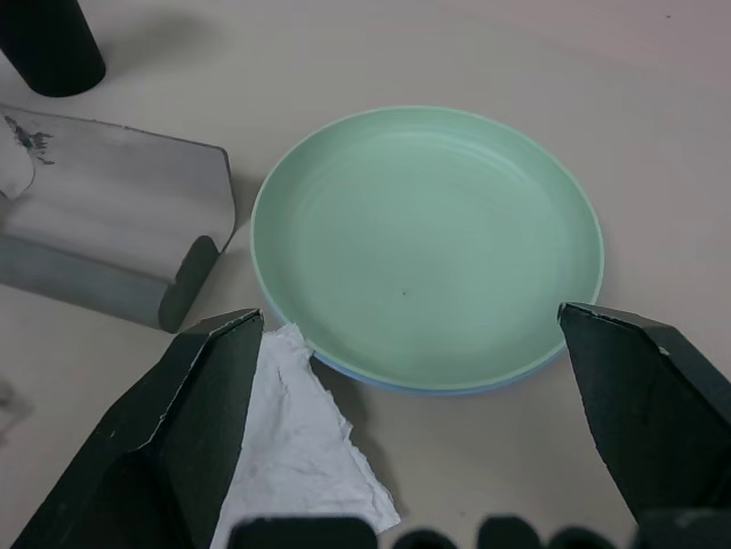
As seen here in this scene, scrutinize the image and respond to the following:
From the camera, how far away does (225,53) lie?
0.373 metres

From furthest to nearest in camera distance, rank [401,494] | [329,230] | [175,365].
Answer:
[329,230], [401,494], [175,365]

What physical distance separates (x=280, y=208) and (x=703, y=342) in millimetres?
243

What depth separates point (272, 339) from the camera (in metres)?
0.204

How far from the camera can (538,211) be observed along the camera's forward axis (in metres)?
0.270

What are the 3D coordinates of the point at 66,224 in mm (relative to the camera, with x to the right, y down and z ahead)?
(-178, -30, 270)

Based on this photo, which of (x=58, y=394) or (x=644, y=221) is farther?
(x=644, y=221)

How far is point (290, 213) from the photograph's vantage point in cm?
26.3

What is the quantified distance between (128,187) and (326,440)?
0.649 feet

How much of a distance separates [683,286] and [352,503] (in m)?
0.226

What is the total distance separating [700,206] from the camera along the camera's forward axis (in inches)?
11.57

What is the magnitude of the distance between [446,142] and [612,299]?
140mm

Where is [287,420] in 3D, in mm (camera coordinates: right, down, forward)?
(-33, 65, 201)

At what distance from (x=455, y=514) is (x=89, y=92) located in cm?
37.6

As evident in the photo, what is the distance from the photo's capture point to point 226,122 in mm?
327

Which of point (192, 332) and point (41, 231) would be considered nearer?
point (192, 332)

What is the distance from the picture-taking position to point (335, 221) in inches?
10.61

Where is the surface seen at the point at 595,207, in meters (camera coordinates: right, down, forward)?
(0.156, -0.045, 0.297)

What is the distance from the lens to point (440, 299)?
24.5cm

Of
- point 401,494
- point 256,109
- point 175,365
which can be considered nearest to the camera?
point 175,365

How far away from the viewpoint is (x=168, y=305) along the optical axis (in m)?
0.225

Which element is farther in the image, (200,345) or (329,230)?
(329,230)

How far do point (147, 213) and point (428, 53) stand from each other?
26.1 cm
